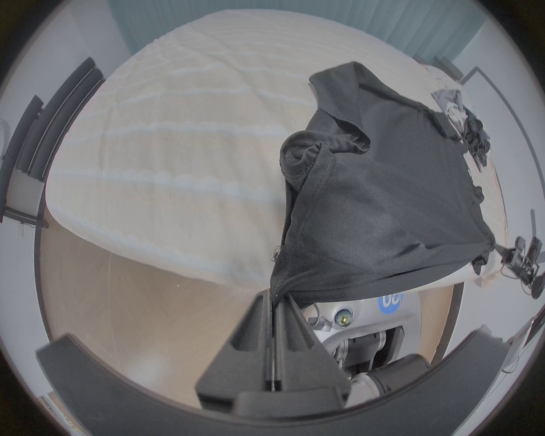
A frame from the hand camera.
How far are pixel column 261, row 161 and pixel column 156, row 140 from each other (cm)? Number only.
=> 14
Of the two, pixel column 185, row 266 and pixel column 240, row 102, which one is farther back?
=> pixel column 240, row 102
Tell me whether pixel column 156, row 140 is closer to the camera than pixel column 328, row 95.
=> yep
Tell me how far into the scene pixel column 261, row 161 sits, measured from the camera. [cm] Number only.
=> 15
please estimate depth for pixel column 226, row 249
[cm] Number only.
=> 13
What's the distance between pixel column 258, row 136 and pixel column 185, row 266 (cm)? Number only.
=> 16
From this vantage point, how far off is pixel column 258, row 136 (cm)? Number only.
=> 15
